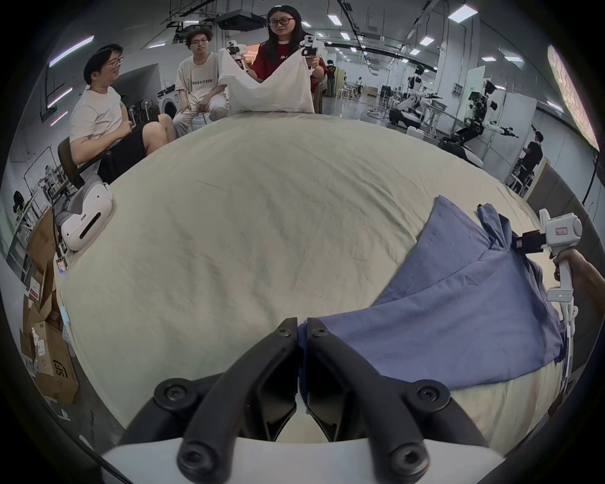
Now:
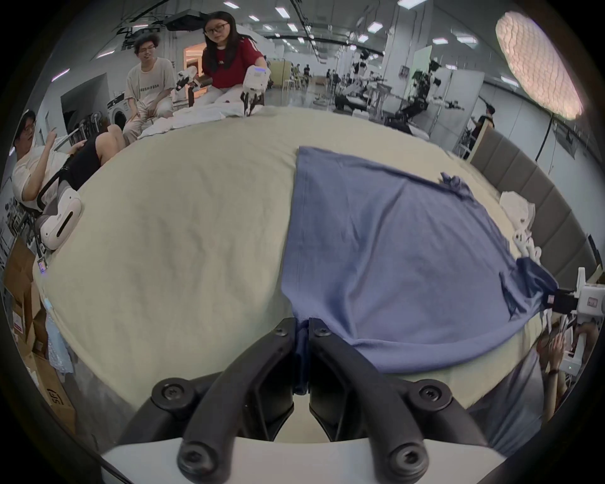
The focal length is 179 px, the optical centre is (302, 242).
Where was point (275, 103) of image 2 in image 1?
[326, 112]
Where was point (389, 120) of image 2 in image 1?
[444, 141]
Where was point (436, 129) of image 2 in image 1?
[488, 155]
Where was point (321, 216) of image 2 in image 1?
[417, 293]
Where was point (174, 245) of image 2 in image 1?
[226, 309]
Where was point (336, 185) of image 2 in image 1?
[428, 242]
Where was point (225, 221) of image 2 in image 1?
[300, 286]
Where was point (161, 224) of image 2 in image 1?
[208, 269]
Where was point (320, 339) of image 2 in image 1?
on the gripper
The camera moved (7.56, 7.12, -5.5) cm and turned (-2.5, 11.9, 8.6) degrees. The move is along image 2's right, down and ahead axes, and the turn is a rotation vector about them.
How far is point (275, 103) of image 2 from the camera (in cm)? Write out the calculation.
Match in image 1: (326, 112)
Lens distortion: too large to triangulate
Depth by eye ≈ 317.3 cm
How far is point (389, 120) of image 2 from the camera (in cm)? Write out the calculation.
Match in image 1: (444, 141)
Lens distortion: too large to triangulate
Depth by eye ≈ 206.2 cm
